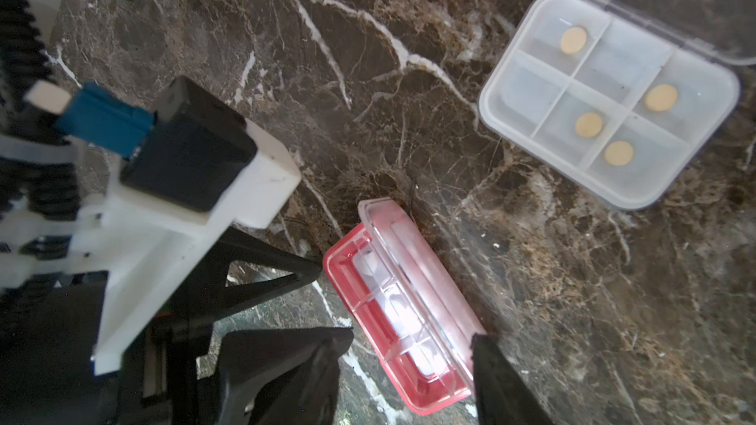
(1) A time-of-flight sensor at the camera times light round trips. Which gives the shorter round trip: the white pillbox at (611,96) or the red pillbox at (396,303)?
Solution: The white pillbox.
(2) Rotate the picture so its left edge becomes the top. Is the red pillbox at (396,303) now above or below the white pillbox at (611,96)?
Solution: Above.
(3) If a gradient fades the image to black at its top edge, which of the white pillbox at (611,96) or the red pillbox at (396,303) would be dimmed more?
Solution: The white pillbox.
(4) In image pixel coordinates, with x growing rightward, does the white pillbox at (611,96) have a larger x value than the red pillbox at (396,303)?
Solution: Yes.
